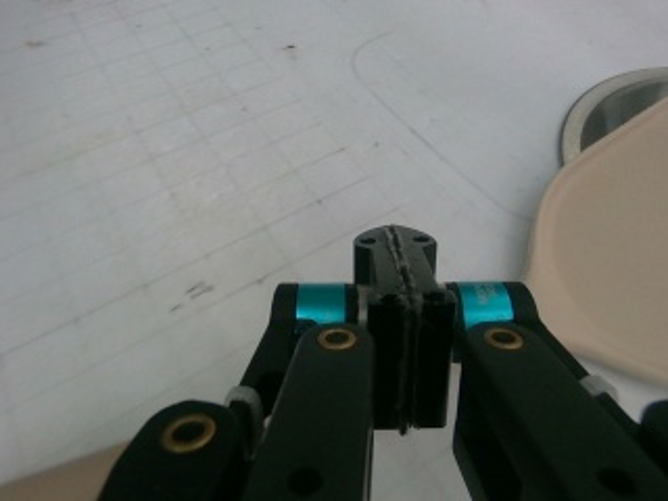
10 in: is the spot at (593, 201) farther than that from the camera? No
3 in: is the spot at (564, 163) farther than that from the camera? Yes
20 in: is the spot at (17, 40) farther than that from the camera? No
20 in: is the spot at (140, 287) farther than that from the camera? No
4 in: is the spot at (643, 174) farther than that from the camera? Yes
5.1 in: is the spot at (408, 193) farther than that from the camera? Yes
